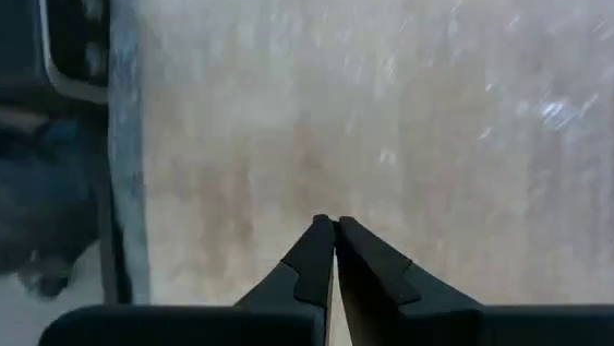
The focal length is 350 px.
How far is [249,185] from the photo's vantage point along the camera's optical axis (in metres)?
0.12

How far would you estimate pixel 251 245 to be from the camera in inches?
4.99

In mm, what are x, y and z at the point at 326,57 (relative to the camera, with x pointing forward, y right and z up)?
(126, 7, 41)

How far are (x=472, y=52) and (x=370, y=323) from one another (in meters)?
0.10

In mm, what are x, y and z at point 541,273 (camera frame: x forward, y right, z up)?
(133, 90, -39)

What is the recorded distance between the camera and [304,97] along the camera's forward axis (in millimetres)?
125

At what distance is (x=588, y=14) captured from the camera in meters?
0.13

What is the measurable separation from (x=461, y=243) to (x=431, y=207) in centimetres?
1.8

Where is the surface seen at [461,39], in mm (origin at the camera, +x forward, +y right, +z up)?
(127, 56, 48)

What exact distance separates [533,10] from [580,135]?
0.164 ft

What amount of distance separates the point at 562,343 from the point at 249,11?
123mm

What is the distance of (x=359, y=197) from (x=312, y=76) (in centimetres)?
4.6

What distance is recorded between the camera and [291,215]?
127 millimetres

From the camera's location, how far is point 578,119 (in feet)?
0.43

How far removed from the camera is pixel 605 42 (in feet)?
0.43

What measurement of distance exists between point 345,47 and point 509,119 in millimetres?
67

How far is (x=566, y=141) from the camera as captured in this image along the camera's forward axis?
5.16 inches

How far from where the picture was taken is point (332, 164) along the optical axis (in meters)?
0.13
